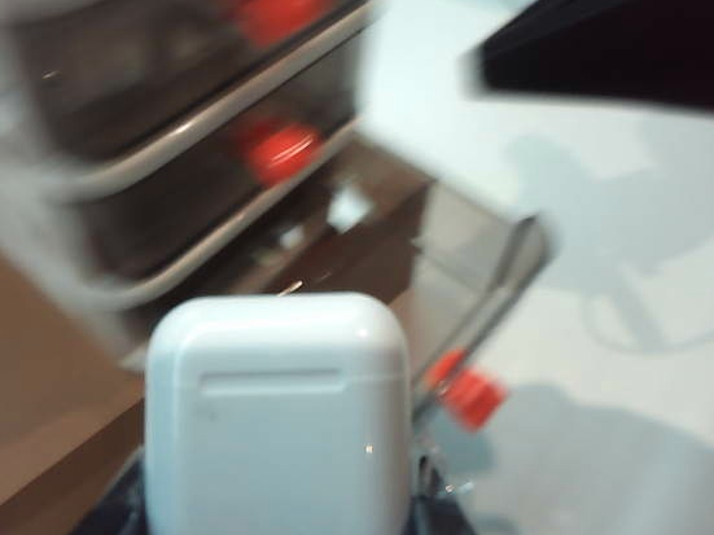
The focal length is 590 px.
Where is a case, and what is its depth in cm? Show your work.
Location: (277, 428)
Endpoints: (145, 424), (411, 424)
Span in pixels = 411 − 145 = 266 px
True span ≈ 4.3 cm
Depth = focal length × true span / span in pixels = 590 × 4.3 / 266 = 9.5 cm
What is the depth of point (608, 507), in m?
0.290
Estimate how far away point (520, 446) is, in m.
0.308
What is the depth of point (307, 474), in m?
0.091
